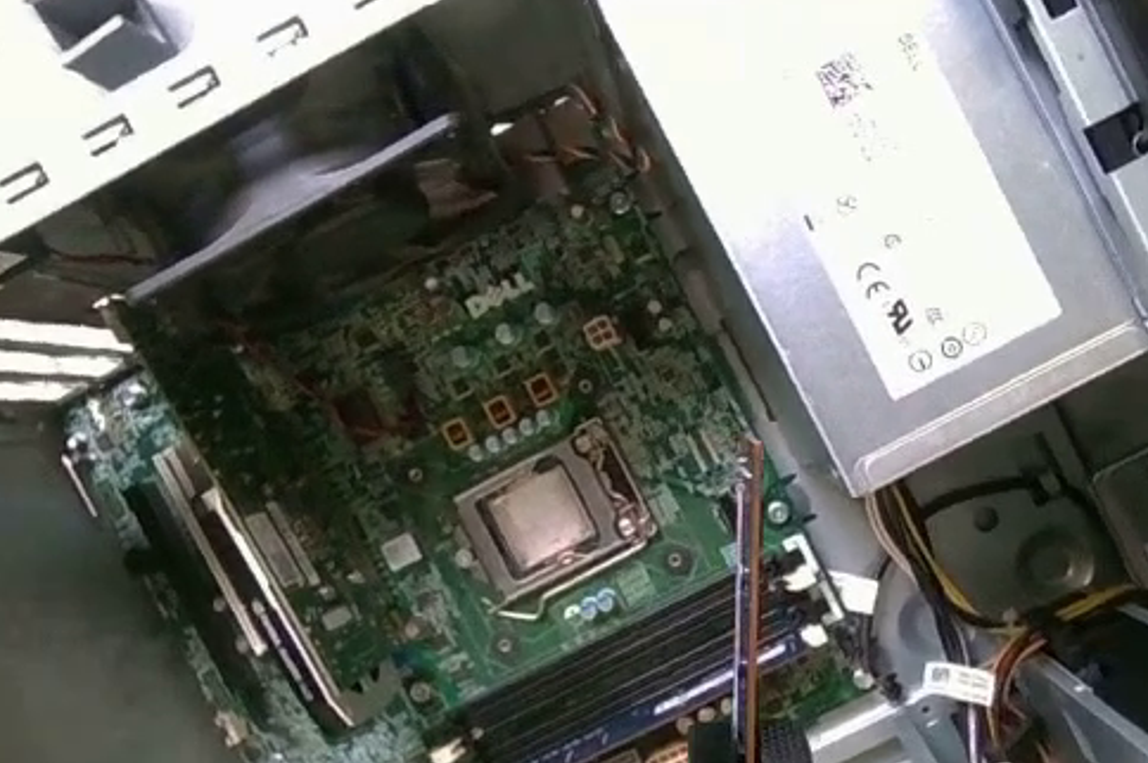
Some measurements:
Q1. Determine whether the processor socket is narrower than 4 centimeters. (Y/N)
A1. N

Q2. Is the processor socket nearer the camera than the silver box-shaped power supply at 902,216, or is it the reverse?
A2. The silver box-shaped power supply

